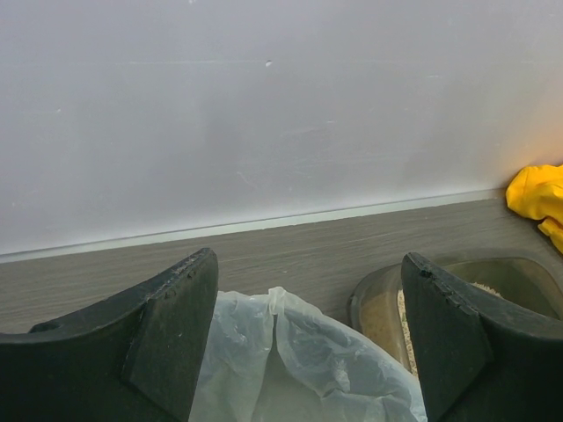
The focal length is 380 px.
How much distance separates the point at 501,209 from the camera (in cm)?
59.7

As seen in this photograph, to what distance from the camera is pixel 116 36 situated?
320mm

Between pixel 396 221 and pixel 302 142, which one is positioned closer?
pixel 302 142

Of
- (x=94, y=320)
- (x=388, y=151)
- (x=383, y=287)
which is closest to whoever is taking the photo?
(x=94, y=320)

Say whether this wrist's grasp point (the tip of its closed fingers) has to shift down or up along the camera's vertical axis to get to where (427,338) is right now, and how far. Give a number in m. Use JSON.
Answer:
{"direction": "down", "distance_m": 0.019}

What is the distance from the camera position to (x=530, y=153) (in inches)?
23.02

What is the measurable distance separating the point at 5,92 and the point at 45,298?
225 mm

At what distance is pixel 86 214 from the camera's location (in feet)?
1.526

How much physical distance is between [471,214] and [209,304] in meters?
0.555

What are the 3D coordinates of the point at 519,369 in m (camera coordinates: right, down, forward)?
(0.040, 0.027, 0.060)

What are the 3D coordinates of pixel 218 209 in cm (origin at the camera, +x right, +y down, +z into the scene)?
(-8.2, -0.2, 51.4)

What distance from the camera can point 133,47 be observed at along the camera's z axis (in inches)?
12.97

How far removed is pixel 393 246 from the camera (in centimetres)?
53.1

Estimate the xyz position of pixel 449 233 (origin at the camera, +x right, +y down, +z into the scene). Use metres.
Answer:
(0.255, 0.034, 0.556)

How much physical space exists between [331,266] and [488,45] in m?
0.322

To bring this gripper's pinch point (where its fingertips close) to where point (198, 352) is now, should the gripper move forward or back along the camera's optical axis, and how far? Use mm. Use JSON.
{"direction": "back", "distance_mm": 22}

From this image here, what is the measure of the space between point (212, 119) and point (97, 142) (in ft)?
0.377

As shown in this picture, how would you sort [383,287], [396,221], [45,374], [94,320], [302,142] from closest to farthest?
[45,374] → [94,320] → [383,287] → [302,142] → [396,221]

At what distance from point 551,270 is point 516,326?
41.3cm

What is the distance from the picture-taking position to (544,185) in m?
0.538

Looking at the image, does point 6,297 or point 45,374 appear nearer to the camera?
point 45,374

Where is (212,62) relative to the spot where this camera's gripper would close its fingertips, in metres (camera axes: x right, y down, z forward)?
(-0.073, -0.155, 0.206)

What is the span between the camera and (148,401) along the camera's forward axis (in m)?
0.090

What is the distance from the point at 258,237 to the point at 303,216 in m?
0.076

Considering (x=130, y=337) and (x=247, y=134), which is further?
(x=247, y=134)

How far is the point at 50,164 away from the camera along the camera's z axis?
40.2 centimetres

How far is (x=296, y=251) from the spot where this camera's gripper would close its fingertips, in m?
0.364
